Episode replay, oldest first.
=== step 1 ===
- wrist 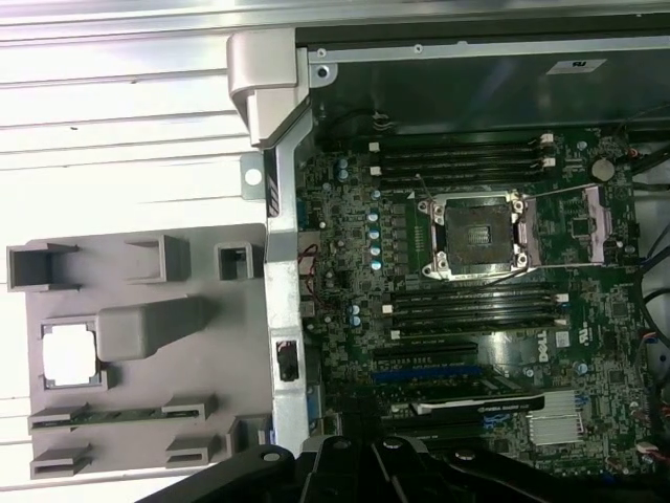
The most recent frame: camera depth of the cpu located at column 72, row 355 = 0.348 m
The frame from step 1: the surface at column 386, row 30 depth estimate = 0.211 m
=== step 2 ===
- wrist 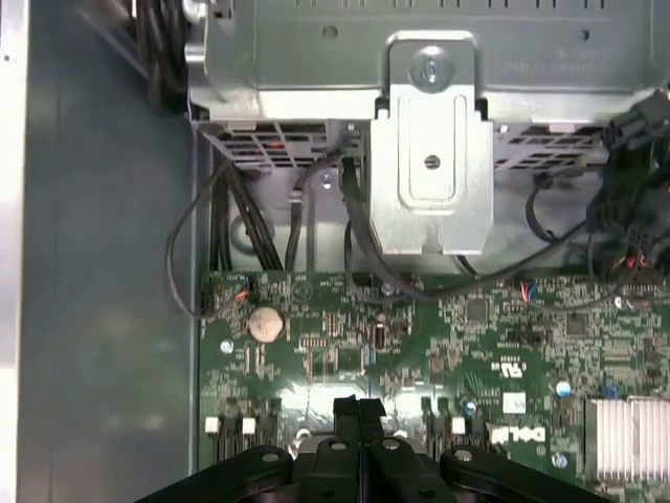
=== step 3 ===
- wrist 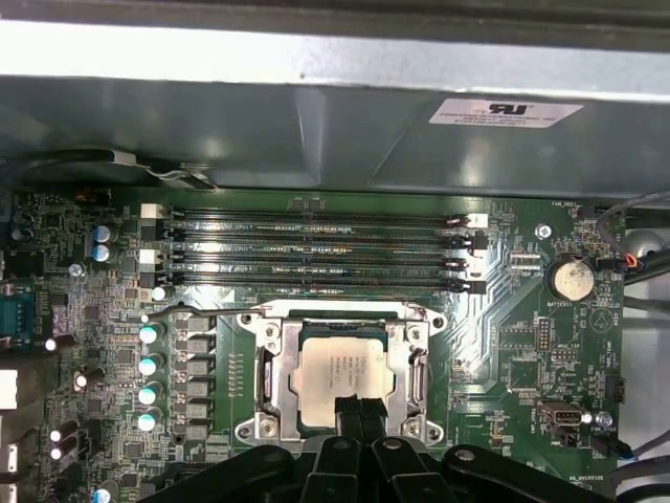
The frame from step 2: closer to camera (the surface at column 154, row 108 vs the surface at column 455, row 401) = the surface at column 154, row 108
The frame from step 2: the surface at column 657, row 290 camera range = 0.241 m
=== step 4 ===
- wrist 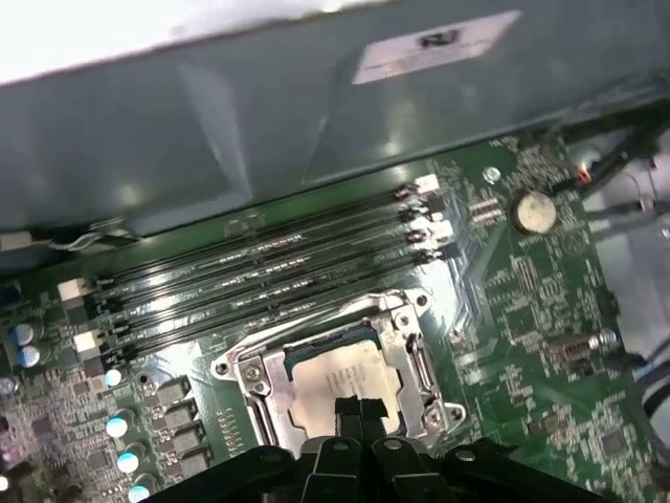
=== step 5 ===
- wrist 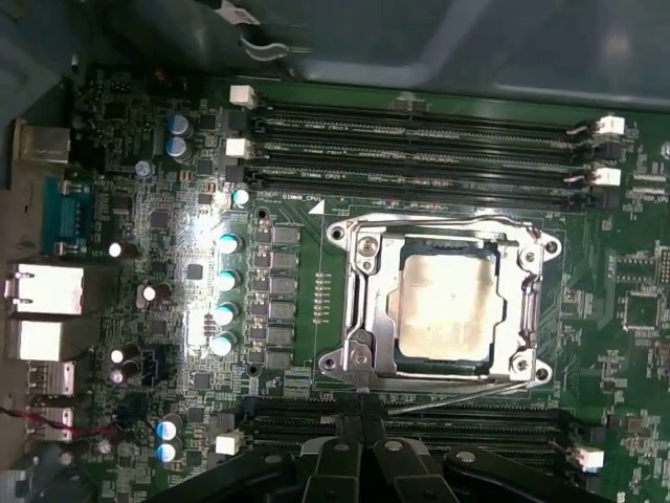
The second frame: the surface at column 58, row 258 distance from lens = 0.124 m
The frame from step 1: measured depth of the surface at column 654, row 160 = 0.374 m
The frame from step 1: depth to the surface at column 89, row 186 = 0.374 m
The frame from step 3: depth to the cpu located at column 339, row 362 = 0.197 m
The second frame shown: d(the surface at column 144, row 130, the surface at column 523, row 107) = 0.160 m
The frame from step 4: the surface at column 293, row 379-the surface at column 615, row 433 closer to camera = the surface at column 293, row 379
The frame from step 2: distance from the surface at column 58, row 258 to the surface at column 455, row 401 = 0.212 m
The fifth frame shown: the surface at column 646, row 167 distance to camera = 0.185 m
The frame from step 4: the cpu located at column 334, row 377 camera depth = 0.180 m
